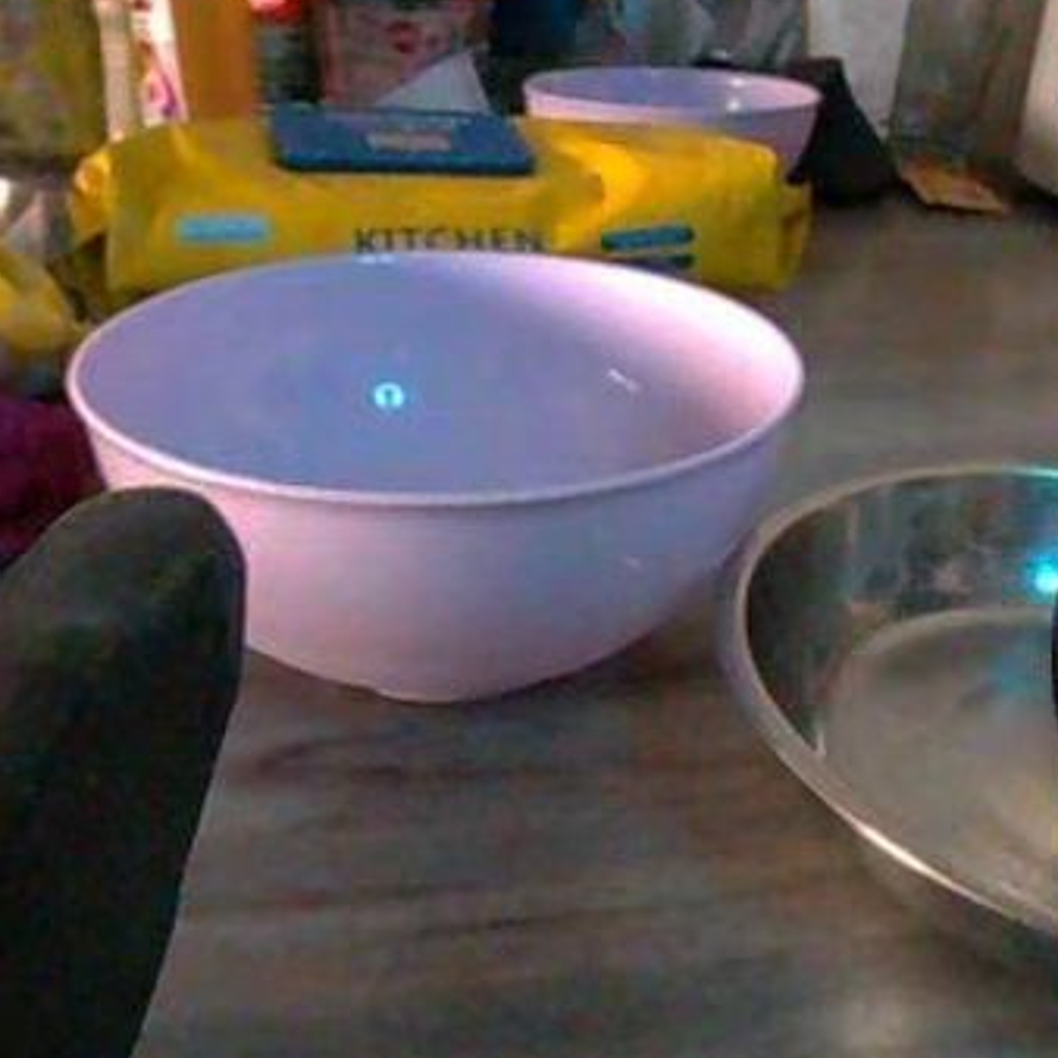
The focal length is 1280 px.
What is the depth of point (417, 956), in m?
0.20
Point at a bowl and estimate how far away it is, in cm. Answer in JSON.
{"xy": [433, 452], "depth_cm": 29.5}
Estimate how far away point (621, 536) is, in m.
0.21
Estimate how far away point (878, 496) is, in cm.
27.5
